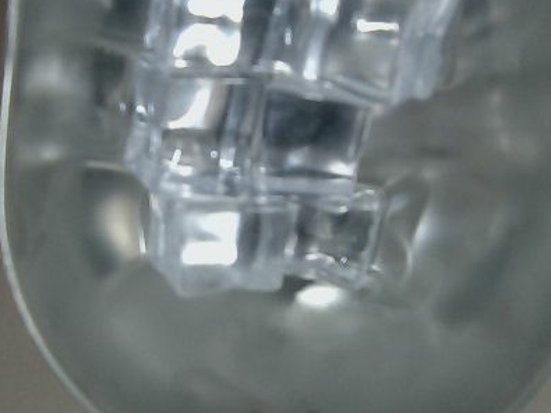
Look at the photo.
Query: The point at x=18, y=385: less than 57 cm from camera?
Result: Yes
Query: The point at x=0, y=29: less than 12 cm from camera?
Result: No
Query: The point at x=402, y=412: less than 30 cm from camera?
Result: Yes
